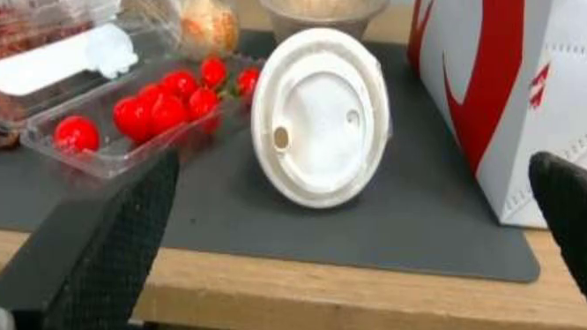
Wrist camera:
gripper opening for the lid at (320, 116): 0.096 m
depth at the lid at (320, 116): 0.290 m
